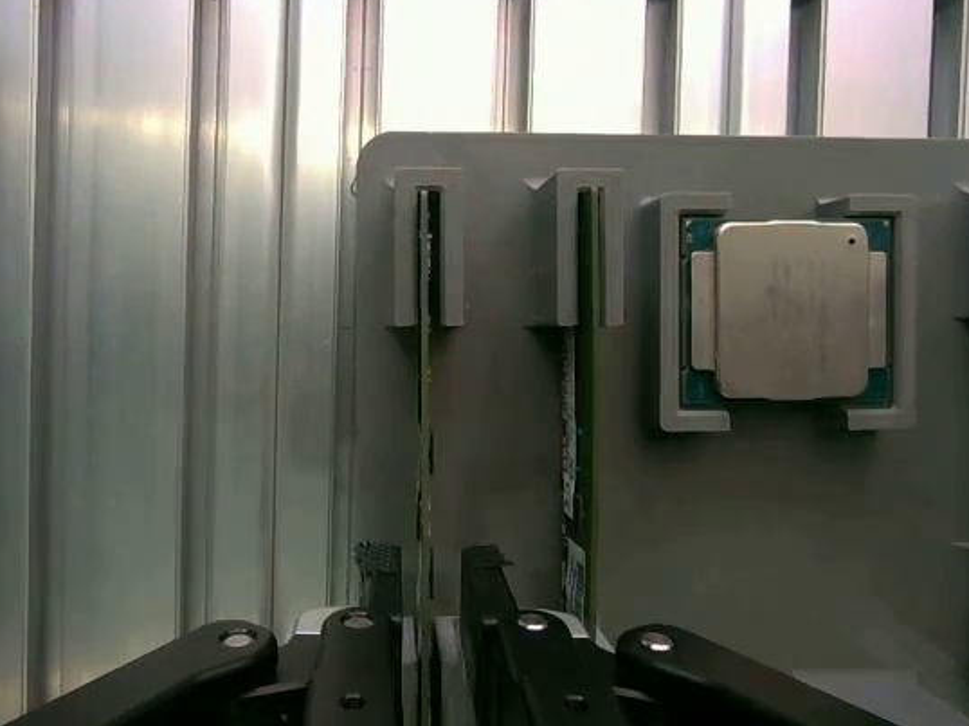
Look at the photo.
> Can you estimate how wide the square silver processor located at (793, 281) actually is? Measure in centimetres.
~3.9 centimetres
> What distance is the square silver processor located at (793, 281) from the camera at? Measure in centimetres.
~16.9 centimetres
